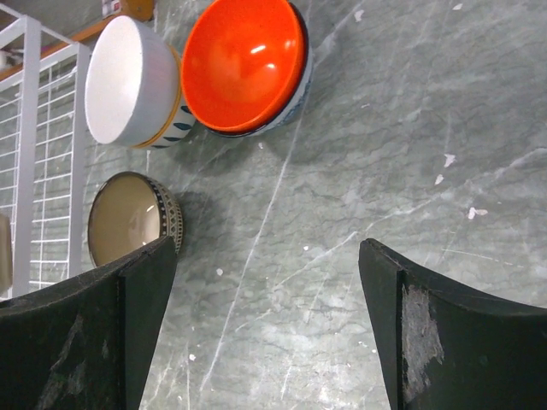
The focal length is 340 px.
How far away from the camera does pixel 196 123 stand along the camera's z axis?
0.37 meters

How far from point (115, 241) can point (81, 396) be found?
308mm

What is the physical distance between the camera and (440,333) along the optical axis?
0.08 metres

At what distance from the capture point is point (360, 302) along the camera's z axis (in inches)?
10.38

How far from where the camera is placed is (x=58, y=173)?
19.75 inches

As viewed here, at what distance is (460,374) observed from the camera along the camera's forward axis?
72 millimetres

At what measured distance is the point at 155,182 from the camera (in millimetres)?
322

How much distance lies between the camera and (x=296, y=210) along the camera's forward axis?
29.8 centimetres

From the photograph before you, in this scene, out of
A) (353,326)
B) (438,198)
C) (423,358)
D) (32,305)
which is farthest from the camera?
(353,326)

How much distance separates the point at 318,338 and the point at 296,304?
0.108ft

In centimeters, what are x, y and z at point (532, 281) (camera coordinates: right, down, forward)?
(16.1, 5.0, 21.1)

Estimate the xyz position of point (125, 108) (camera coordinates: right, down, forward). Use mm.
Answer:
(-137, -83, 295)

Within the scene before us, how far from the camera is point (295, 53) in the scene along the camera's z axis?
237mm

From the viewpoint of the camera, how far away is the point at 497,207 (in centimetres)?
22.4

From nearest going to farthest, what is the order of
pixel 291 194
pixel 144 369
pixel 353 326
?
pixel 144 369
pixel 353 326
pixel 291 194

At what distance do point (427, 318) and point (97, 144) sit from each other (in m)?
0.48

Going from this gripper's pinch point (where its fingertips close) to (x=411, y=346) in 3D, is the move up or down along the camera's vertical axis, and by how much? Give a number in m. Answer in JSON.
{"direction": "down", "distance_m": 0.024}

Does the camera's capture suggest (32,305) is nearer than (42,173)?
Yes

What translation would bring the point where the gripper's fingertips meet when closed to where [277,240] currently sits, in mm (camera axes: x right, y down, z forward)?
(1, 17, 156)

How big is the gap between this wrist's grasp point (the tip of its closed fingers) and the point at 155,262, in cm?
5.1

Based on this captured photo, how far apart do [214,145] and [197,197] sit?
58 mm

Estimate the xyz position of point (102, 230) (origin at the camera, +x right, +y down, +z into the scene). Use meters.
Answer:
(-0.187, 0.029, 0.353)

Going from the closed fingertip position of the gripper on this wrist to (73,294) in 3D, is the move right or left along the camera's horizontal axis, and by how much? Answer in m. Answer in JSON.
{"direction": "left", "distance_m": 0.046}

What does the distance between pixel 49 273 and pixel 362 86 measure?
19.81 inches

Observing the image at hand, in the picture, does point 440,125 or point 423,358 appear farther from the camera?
point 440,125

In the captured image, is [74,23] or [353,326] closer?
[353,326]

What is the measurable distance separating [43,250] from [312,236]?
0.45 meters
